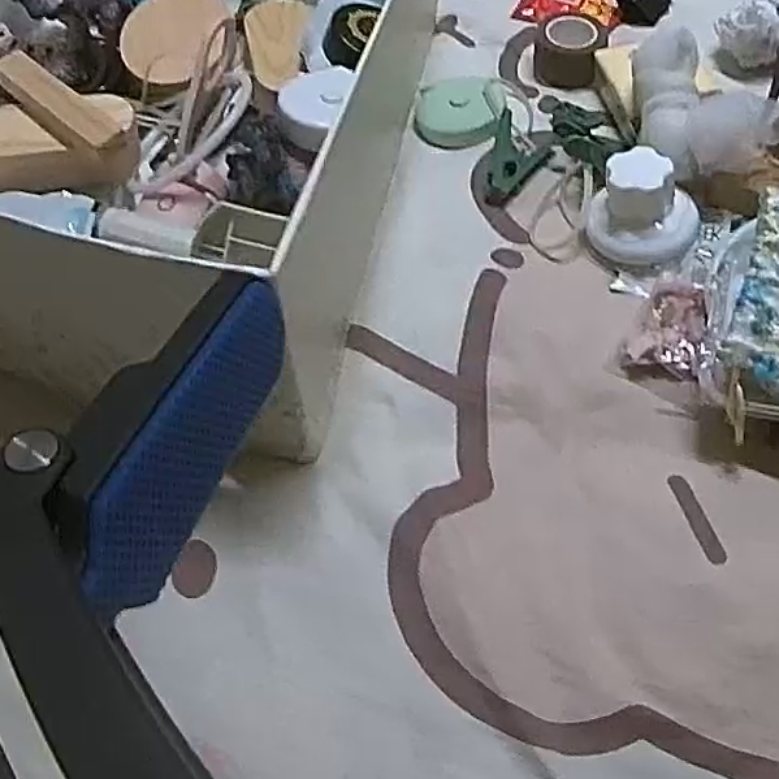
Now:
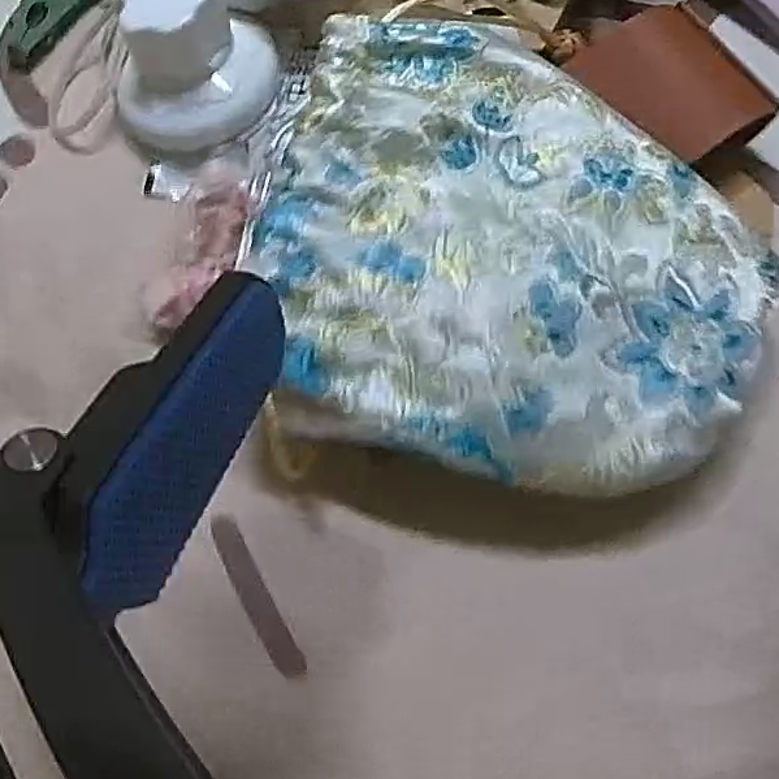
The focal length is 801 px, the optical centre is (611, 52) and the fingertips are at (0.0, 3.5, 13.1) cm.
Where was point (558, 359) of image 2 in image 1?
out of view
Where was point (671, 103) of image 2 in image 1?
out of view
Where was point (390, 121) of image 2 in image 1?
out of view
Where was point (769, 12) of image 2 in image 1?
out of view
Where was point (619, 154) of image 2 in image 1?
out of view
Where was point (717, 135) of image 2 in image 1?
out of view
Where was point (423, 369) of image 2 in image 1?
out of view
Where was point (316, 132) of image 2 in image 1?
[767, 249]
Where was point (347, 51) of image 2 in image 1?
out of view
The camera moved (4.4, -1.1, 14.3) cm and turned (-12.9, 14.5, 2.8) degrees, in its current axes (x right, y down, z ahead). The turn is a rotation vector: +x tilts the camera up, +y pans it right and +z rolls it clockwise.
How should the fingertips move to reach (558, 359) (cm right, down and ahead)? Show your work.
Match in image 1: out of view, so can't triangulate
Estimated depth ≈ 14.1 cm
Right of the camera ≈ -1.0 cm
Down from the camera ≈ 5.7 cm
Offset = (right, down, depth) - fingertips = (-1.0, 5.7, 14.1) - (0.0, 3.5, 13.1) = (-1.0, 2.2, 1.0) cm
Between the fingers? no
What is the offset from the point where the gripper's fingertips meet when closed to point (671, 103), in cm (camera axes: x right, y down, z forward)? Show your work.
Match in image 1: out of view, so can't triangulate
Estimated depth ≈ 20.7 cm
Right of the camera = (x - centre x) * depth / focal length = (671 - 611) * 20.7 / 801 = 1.6 cm
Down from the camera = (y - centre y) * depth / focal length = (103 - 52) * 20.7 / 801 = 1.3 cm
Offset = (right, down, depth) - fingertips = (1.6, 1.3, 20.7) - (0.0, 3.5, 13.1) = (1.6, -2.2, 7.6) cm
Between the fingers? no
